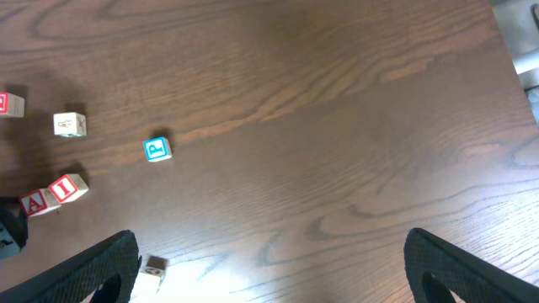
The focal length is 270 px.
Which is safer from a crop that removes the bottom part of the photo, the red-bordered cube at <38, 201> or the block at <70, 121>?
the block
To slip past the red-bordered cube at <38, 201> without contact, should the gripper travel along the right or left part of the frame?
right
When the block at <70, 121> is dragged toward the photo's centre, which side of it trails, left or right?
left
